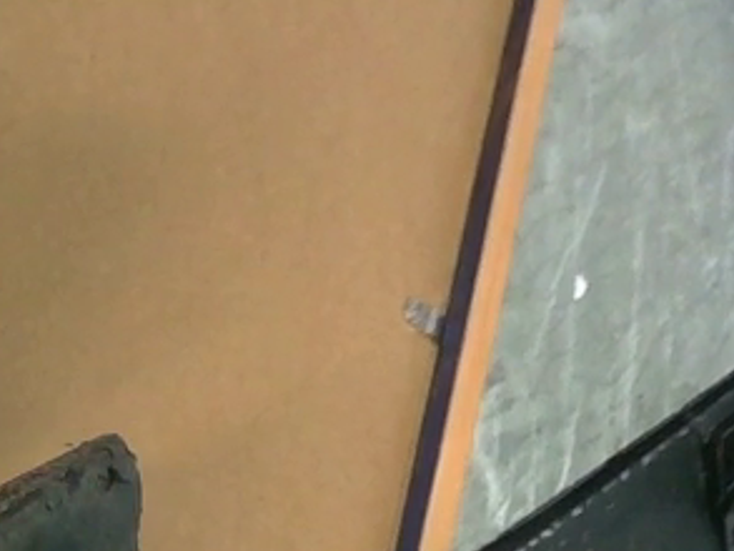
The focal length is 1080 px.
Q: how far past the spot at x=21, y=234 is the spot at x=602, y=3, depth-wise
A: 20.7 centimetres
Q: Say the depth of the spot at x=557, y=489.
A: 39.6 centimetres
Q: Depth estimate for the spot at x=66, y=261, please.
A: 23.2 centimetres
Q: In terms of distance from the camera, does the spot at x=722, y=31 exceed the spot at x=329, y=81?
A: yes
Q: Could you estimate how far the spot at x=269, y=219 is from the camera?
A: 27.5 centimetres
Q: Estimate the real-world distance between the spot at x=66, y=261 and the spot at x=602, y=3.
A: 27.5 centimetres
